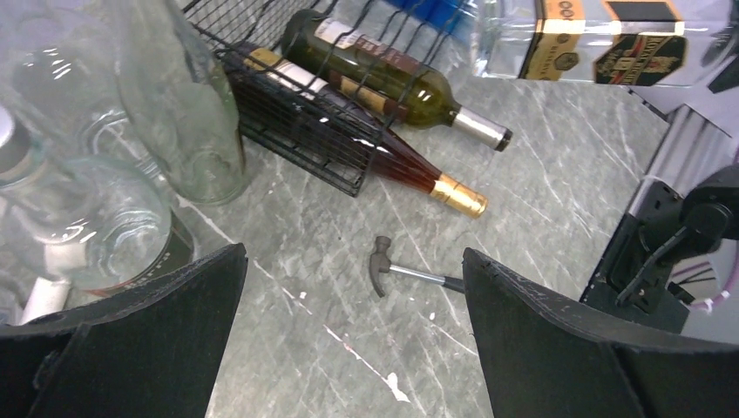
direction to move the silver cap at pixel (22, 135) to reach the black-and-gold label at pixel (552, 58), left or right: right
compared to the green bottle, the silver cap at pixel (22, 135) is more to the left in this shot.
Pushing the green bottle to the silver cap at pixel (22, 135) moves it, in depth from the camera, closer
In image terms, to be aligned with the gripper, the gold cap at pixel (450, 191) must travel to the left.
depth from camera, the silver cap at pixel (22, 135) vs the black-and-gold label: closer
